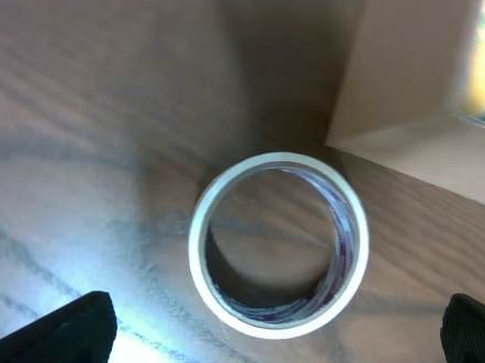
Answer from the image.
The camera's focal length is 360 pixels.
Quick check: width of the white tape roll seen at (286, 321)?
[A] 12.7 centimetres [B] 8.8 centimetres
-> B
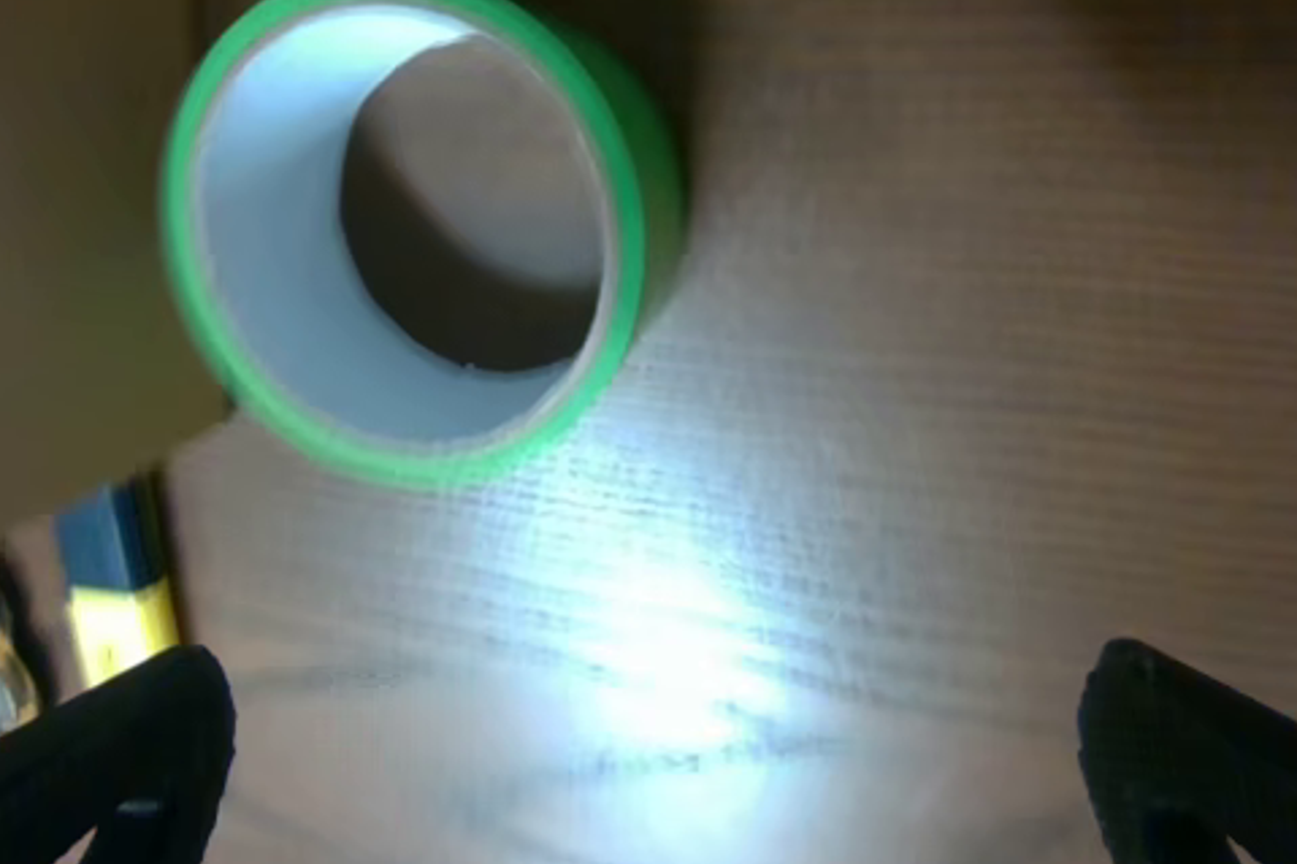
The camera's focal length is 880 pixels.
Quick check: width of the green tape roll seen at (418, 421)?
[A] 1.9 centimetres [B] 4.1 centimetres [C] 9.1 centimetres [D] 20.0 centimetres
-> C
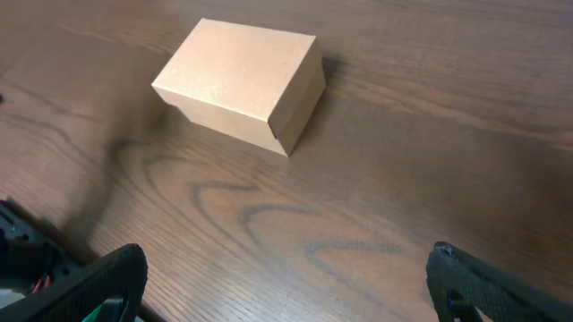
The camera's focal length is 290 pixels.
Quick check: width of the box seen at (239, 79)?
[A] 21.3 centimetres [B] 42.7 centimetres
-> A
